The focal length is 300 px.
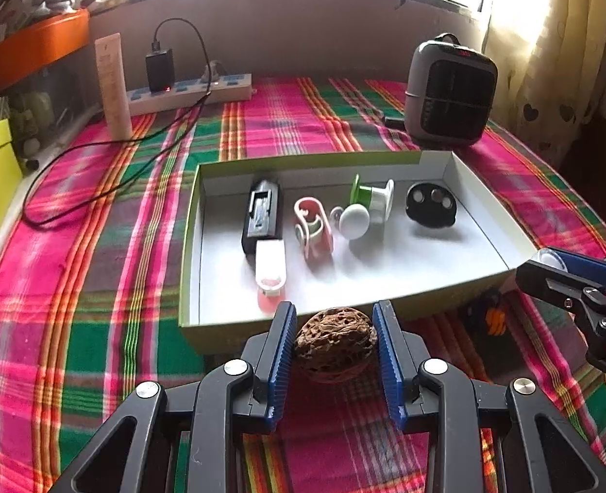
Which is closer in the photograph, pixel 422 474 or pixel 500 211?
pixel 422 474

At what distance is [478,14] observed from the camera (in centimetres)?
49.2

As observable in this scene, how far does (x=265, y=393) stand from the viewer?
0.075 meters

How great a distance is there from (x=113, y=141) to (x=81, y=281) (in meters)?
0.212

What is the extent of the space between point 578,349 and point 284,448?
0.225 m

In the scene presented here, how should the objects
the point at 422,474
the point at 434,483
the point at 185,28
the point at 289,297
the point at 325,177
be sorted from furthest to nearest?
the point at 185,28, the point at 325,177, the point at 289,297, the point at 422,474, the point at 434,483

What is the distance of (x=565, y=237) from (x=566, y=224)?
3.0 cm

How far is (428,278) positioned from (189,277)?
0.159 m

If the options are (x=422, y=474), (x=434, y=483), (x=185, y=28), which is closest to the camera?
(x=434, y=483)

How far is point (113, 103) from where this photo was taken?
0.293 metres

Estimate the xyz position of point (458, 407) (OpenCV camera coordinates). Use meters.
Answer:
(0.037, 0.040, 0.059)

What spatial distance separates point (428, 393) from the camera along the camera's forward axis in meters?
0.070

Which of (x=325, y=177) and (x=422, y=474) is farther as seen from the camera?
(x=325, y=177)

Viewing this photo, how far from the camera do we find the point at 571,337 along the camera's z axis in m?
0.157

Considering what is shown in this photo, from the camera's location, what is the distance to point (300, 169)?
0.814 ft

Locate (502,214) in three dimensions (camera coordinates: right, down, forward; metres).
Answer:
(0.162, -0.025, 0.205)

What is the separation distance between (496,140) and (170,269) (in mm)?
488

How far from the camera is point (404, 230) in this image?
0.230m

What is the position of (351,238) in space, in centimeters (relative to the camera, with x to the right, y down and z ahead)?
(3.5, -0.5, 21.7)

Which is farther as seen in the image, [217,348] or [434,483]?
[217,348]

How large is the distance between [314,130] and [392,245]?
19.4cm

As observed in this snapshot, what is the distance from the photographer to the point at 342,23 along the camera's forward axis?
0.485 m

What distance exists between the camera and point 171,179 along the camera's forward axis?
0.885 feet
